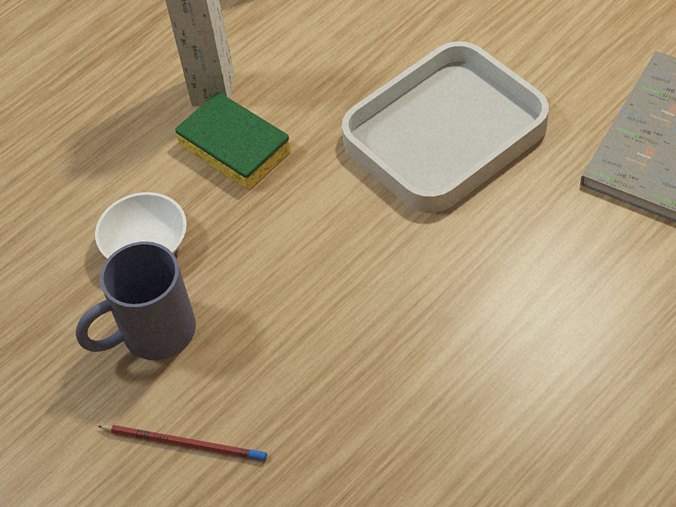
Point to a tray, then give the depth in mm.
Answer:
(444, 126), 1197 mm

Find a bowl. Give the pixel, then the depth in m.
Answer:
(141, 222), 1.152 m

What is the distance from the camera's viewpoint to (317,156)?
1190 millimetres

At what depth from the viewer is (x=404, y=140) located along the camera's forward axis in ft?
3.905

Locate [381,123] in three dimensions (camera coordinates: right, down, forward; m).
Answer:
(0.043, -0.129, 1.205)

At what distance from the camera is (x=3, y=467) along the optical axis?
1.020 meters

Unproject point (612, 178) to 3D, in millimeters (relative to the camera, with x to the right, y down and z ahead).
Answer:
(255, -70, 1131)

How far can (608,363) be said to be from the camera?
103.7cm

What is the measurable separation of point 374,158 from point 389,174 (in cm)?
2.4

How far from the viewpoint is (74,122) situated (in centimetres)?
123.9

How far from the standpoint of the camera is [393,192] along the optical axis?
1.155 m

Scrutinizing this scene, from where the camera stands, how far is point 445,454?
99.9 cm

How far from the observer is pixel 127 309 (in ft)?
3.292

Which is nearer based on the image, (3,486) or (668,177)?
(3,486)

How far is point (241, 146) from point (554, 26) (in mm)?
358

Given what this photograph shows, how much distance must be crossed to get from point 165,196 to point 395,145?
228 millimetres

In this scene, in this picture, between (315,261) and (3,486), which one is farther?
(315,261)

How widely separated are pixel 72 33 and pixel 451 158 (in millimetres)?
444

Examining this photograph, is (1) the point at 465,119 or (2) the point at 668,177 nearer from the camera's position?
(2) the point at 668,177
